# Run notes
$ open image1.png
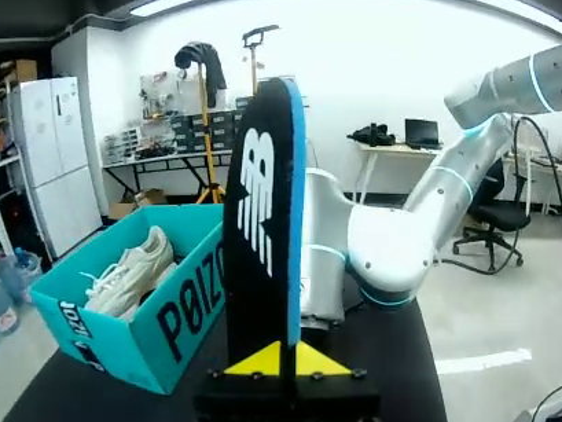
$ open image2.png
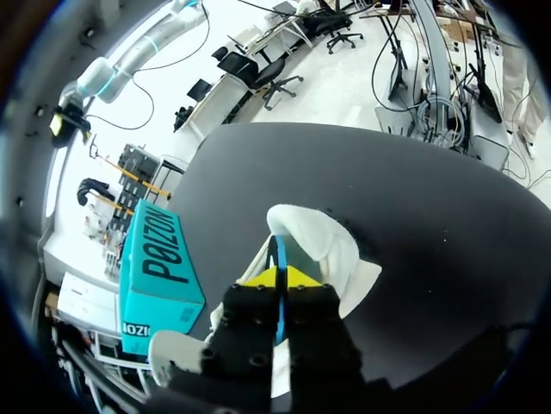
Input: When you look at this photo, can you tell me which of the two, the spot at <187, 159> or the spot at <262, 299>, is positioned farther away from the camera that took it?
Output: The spot at <187, 159>
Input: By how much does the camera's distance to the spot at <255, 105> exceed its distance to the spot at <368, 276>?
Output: Approx. 2.44 m
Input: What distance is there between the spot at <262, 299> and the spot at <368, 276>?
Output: Approx. 0.12 m
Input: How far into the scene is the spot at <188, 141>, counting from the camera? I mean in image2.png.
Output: Approx. 2.55 m
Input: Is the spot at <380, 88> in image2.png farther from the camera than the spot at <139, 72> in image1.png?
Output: No
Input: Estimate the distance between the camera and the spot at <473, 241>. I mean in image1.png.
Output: Approx. 2.09 m
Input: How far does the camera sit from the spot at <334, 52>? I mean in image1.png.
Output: Approx. 2.60 m
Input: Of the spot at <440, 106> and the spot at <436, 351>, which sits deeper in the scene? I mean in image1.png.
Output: The spot at <440, 106>
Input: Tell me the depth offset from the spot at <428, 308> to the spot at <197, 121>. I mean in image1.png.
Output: Approx. 1.18 m
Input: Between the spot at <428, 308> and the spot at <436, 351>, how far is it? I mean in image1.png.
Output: Approx. 0.37 m
